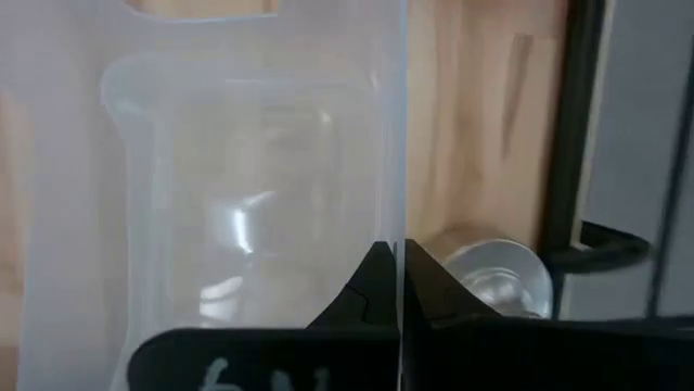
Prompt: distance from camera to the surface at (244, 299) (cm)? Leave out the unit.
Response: 27.4

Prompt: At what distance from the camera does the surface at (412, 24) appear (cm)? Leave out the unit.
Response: 27.5

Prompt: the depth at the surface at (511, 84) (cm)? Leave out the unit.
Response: 30.4

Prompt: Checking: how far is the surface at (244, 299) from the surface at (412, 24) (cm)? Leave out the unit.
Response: 25.2

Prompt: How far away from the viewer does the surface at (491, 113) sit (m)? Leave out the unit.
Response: 0.304

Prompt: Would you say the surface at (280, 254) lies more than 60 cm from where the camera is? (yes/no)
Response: no

